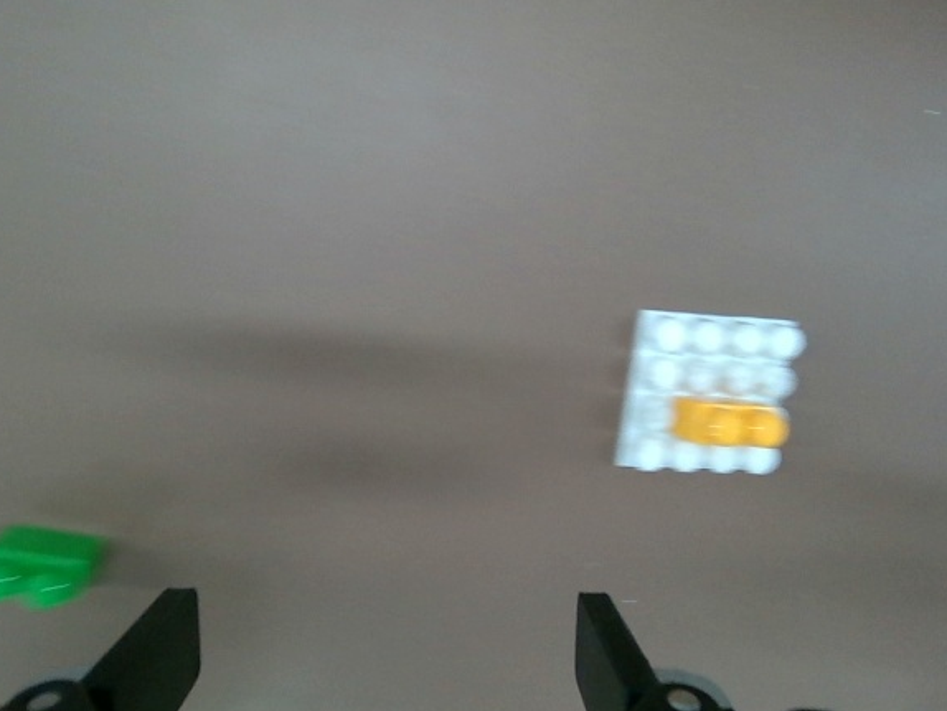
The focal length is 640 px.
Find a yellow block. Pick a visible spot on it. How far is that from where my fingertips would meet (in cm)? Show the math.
Where the fingertips would meet: pixel (390, 605), depth ≈ 16.4 cm
Yellow block: pixel (720, 423), depth ≈ 48.7 cm
Ahead = object depth - fingertip depth = 48.7 - 16.4 = 32.3 cm
Right of the fingertips ≈ 23.2 cm
Down from the fingertips ≈ -1.7 cm
Distance = √(ahead² + right² + down²) = √(32.3² + 23.2² + (-1.7)²) = 39.8 cm
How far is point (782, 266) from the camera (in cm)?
49.9
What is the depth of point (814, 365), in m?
0.52
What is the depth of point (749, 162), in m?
0.48
